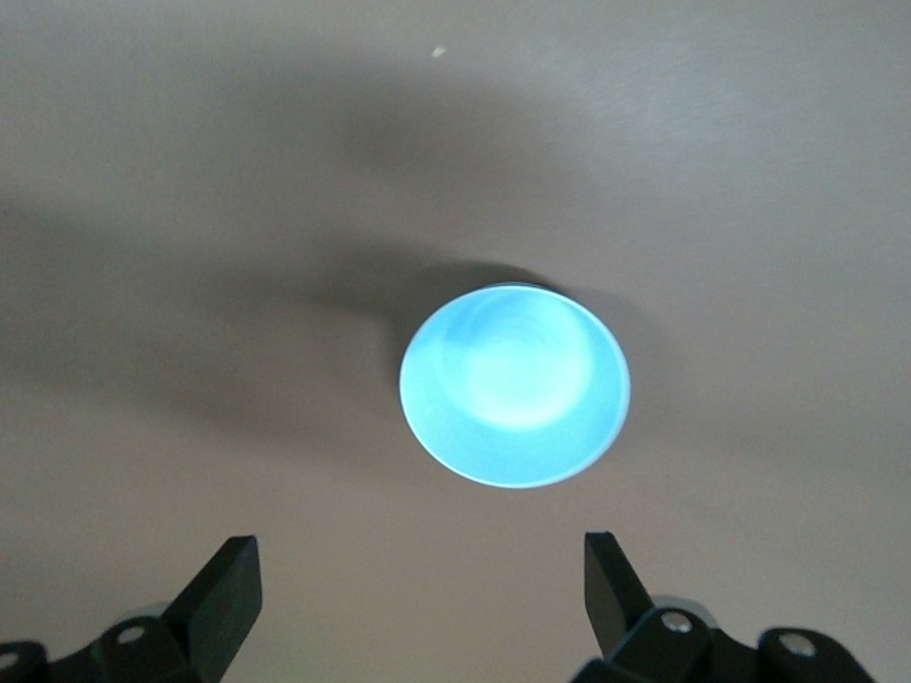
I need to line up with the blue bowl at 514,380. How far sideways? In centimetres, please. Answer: right by 4.6 centimetres
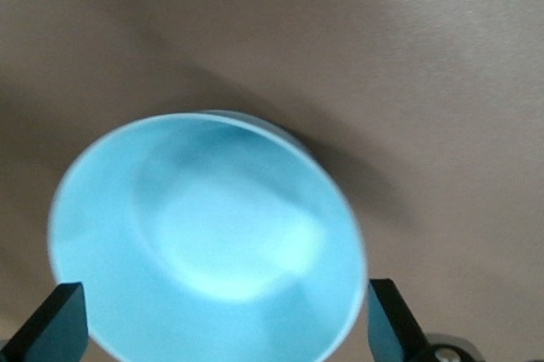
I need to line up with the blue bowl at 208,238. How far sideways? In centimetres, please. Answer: left by 1.2 centimetres
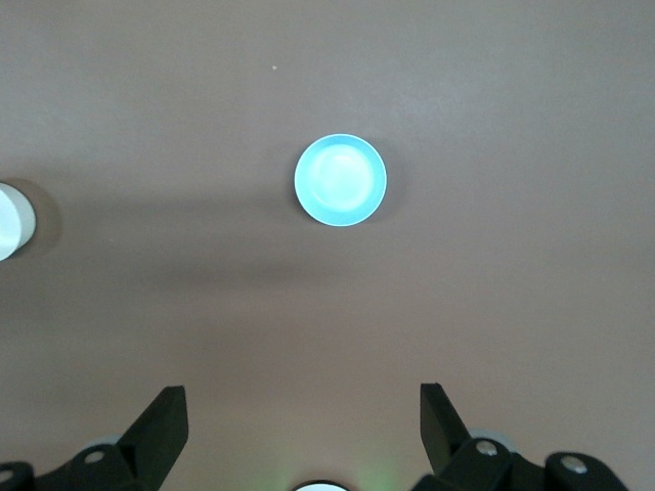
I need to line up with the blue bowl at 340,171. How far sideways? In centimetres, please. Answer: right by 2.9 centimetres
